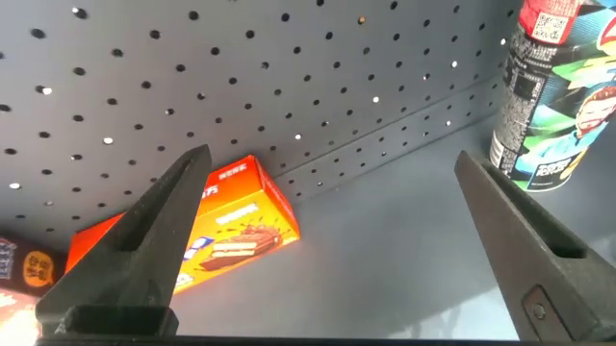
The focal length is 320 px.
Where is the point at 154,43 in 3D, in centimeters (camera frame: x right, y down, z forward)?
(-9.9, -8.6, 20.1)

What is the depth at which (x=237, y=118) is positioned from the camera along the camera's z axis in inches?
9.97

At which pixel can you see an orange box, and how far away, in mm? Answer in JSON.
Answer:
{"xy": [226, 226], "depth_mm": 266}

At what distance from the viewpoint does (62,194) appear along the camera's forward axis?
0.265 meters

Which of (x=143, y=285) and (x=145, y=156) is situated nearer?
(x=143, y=285)

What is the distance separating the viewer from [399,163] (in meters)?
0.342

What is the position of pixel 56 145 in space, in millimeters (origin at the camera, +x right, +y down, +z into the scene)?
(-187, -25, 233)

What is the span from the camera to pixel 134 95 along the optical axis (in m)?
0.222

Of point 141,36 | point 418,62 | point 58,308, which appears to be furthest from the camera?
point 418,62

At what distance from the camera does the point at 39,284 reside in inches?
11.04

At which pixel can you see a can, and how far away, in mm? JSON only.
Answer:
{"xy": [557, 96], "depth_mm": 210}

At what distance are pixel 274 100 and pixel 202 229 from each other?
0.394ft

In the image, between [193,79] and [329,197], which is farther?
[329,197]

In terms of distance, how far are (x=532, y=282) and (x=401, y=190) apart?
0.242 metres

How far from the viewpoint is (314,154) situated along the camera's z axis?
0.306 m

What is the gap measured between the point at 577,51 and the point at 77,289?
256mm

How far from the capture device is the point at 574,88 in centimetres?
20.3

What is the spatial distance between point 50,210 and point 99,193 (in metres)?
0.045

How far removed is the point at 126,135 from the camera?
24.3cm
